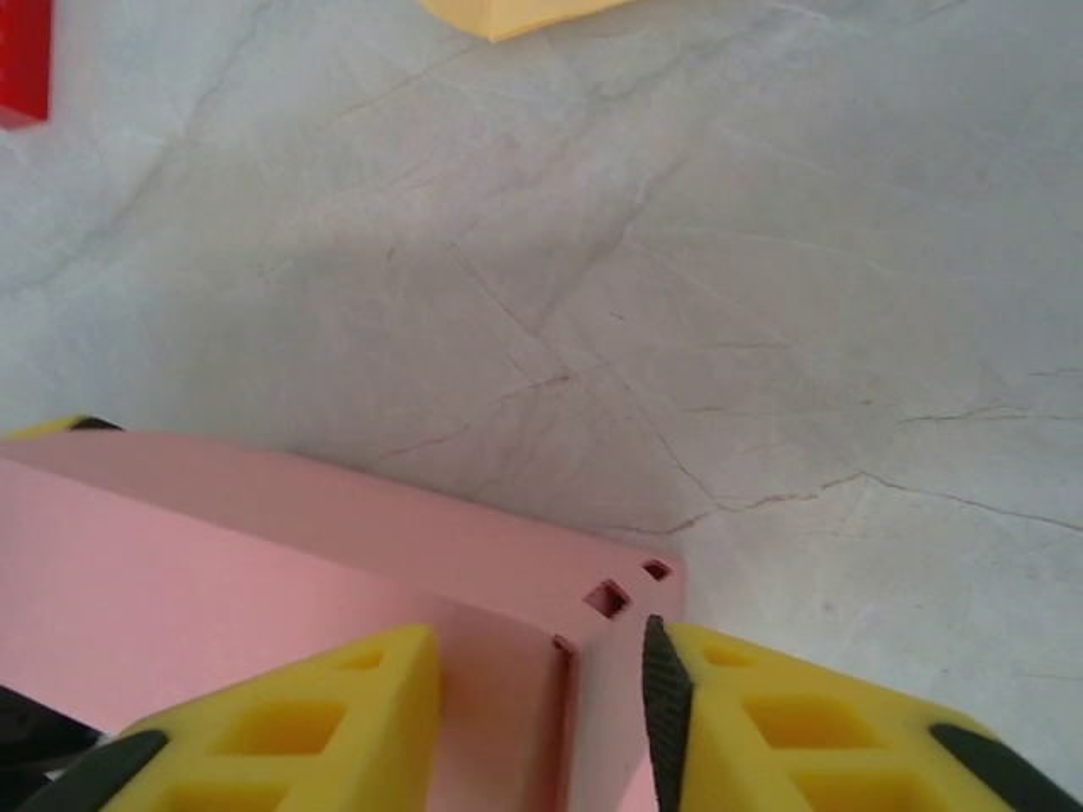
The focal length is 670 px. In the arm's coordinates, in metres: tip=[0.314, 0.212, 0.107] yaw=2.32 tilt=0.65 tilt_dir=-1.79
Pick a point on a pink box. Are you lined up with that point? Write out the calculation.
Pink box: at (178, 567)
Where the gripper would land, going straight down: (544, 659)
Offset right in the image ≈ -0.066 m
Offset up in the image ≈ 0.010 m
Image right, in the arm's axes = (cos(yaw), sin(yaw)) = (cos(2.32), sin(2.32)) = (-0.681, 0.732)
Image up, in the arm's axes = (-sin(yaw), cos(yaw)) = (-0.732, -0.681)
Move = offset right × image right + offset up × image up = -0.066 × (-0.681, 0.732) + 0.010 × (-0.732, -0.681) = (0.038, -0.055) m
Goal = tip + move = (0.314, 0.212) + (0.038, -0.055) = (0.352, 0.157) m
Distance to move = √(0.038² + (-0.055)²) = 0.067 m
Lined up (within 0.02 m)? 0.067 ≥ 0.02, so no
